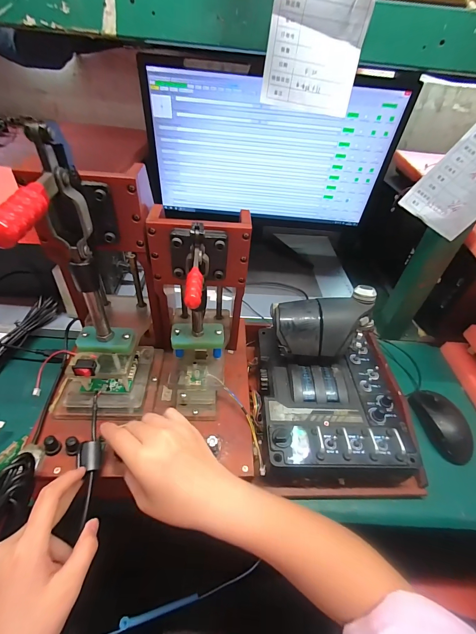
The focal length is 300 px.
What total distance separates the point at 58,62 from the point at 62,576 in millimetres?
908

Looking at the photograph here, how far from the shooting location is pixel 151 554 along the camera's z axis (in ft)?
2.00

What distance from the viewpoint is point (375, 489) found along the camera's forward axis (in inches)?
14.92

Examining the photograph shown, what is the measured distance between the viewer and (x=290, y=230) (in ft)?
2.83

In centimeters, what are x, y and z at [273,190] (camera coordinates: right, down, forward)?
(8.2, -29.2, 68.1)

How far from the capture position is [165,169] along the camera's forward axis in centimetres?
64.3

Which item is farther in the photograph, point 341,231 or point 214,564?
point 341,231

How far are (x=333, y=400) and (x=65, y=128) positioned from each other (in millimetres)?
872

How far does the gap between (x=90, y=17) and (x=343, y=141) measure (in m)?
0.46

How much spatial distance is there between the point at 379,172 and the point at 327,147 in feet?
0.41

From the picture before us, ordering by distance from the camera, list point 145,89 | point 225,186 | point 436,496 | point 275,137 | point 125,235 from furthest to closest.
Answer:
point 225,186, point 275,137, point 145,89, point 436,496, point 125,235

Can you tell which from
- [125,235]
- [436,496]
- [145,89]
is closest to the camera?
[125,235]

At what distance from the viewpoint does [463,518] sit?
37.1 centimetres

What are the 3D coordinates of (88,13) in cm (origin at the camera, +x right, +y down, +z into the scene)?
(-16.3, -33.3, 32.4)

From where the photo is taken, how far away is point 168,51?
50.9 cm

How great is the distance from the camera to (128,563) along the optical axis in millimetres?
581

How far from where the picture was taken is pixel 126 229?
0.972 ft

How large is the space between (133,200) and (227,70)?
0.41m

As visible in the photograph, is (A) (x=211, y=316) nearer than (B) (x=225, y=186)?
Yes

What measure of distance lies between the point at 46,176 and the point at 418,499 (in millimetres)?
539

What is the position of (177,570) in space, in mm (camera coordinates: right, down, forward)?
(-128, 531, 619)

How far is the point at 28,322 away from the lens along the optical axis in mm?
498
